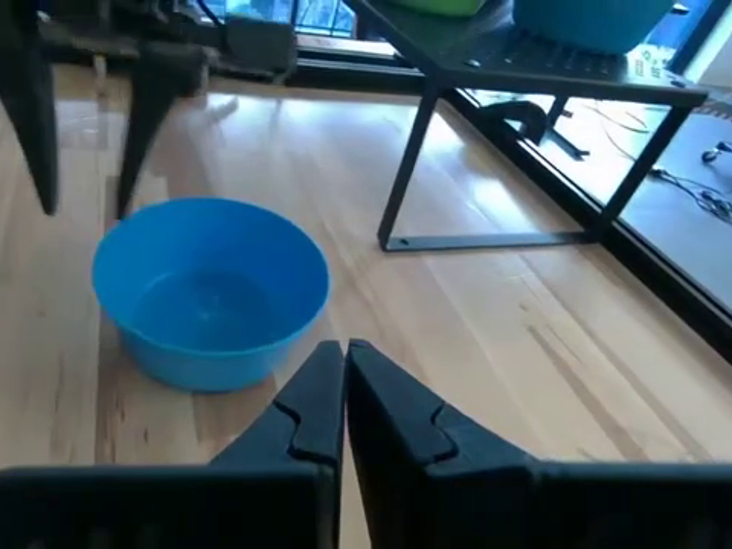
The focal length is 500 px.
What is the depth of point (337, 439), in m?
0.064
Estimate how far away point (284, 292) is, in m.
0.289
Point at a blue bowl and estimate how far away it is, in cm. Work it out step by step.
Position in the image: (211, 281)
Opposite edges: (139, 367), (264, 209)
Apparent size = sqrt((264 - 139)**2 + (367 - 209)**2) = 201 px
Actual size ~ 11.3 cm
Depth = focal length * actual size / apparent size = 500 * 11.3 / 201 = 28.1 cm
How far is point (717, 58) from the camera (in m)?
4.307
